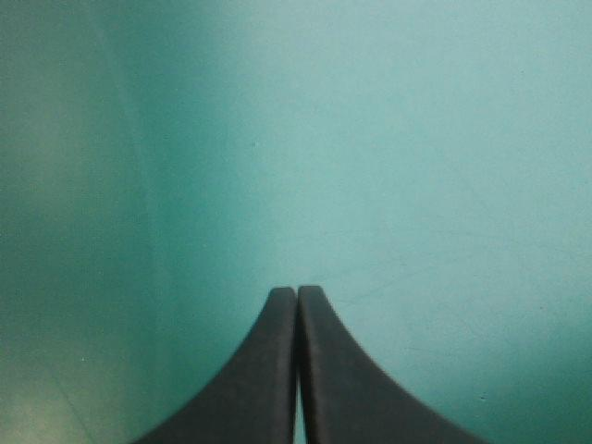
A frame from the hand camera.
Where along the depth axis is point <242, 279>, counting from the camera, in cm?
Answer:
29.1 centimeters
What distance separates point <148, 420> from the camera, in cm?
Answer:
26.2 centimeters
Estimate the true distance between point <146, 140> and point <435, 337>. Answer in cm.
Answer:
23.0 centimeters
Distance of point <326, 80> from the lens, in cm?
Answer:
34.1 centimeters
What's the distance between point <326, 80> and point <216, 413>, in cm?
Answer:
30.2 centimeters
